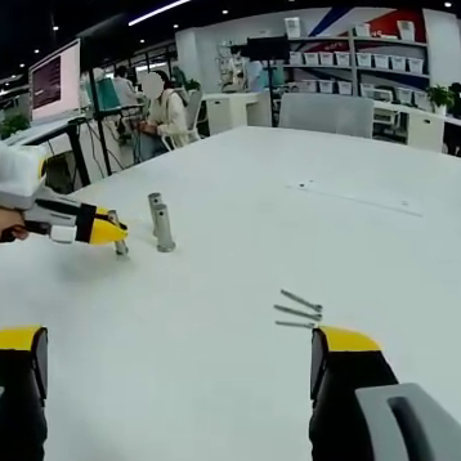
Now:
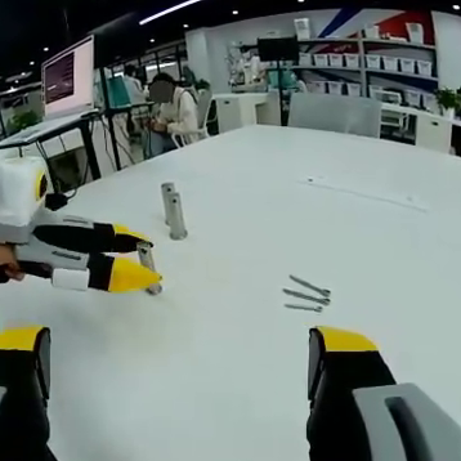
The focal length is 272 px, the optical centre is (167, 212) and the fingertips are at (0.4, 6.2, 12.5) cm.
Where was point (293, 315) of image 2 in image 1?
[284, 331]
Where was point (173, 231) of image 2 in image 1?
[160, 243]
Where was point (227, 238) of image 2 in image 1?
[216, 250]
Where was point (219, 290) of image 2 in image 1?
[208, 304]
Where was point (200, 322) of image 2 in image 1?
[190, 337]
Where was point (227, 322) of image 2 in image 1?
[217, 338]
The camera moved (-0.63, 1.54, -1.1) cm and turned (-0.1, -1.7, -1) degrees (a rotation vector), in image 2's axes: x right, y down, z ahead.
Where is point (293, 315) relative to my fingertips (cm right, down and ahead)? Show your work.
Match in image 1: (284, 331)
Lens distortion: too large to triangulate
Depth: about 22.5 cm
Right of the camera: about 12.0 cm
Down from the camera: about 9.8 cm
Offset = (right, down, depth) - fingertips = (12.0, 9.8, 22.5) - (0.4, 6.2, 12.5) = (11.6, 3.6, 10.0) cm
Between the fingers? no
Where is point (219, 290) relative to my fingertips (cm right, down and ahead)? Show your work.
Match in image 1: (208, 304)
Lens distortion: too large to triangulate
Depth: about 27.8 cm
Right of the camera: about 5.6 cm
Down from the camera: about 8.3 cm
Offset = (right, down, depth) - fingertips = (5.6, 8.3, 27.8) - (0.4, 6.2, 12.5) = (5.2, 2.1, 15.3) cm
Between the fingers? no
